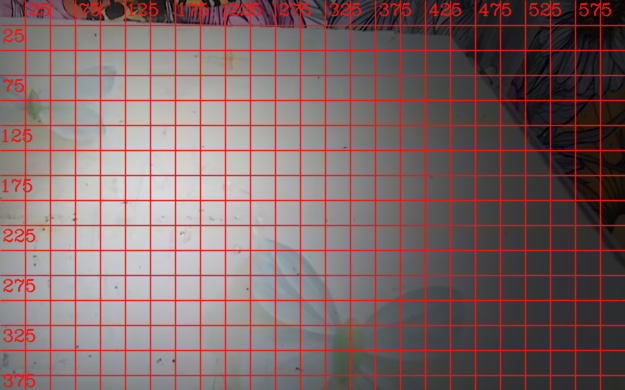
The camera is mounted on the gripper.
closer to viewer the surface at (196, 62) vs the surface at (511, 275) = surface at (511, 275)
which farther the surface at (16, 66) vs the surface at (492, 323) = surface at (16, 66)
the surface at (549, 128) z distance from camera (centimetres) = 44.5
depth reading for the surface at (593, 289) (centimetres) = 27.1
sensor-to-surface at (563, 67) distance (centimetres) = 43.5
